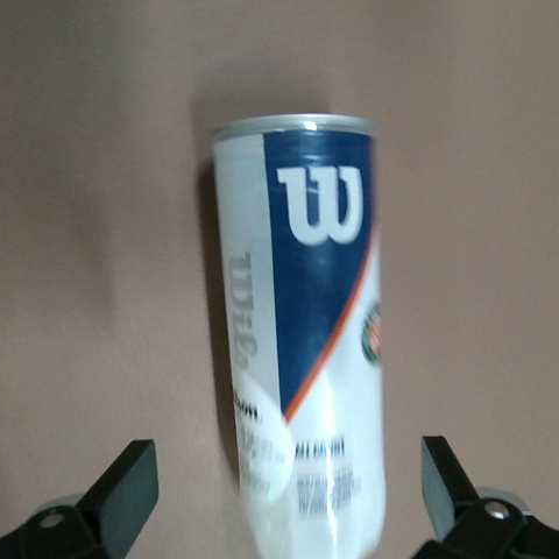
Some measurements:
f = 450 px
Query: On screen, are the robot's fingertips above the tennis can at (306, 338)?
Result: No.
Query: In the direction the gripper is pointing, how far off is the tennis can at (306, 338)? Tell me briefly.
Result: Something like 0.031 meters.
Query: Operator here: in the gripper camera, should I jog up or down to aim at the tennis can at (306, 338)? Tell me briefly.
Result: That's a move up.
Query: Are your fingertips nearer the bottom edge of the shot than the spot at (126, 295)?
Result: Yes.
